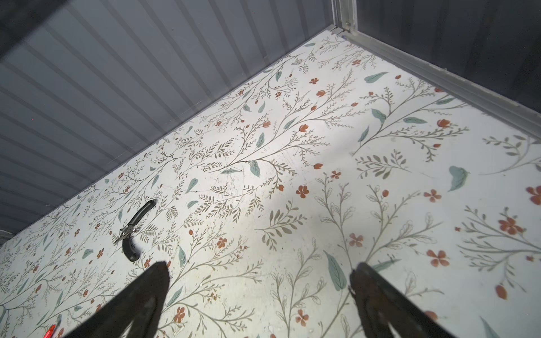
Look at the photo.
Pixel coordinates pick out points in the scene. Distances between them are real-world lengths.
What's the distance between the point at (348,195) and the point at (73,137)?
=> 64.9 cm.
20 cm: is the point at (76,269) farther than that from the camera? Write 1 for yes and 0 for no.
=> 1
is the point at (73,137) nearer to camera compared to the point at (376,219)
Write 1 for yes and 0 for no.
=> 0
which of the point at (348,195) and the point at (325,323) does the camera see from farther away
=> The point at (348,195).
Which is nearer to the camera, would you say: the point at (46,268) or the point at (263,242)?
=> The point at (263,242).
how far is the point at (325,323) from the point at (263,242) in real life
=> 9.6 cm.
